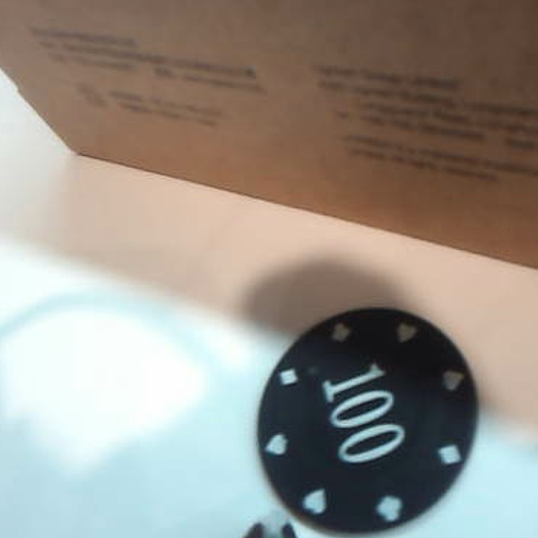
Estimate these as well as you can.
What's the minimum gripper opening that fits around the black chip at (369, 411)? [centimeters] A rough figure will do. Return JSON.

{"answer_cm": 4}

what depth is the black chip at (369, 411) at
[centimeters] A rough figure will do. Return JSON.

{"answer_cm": 11}

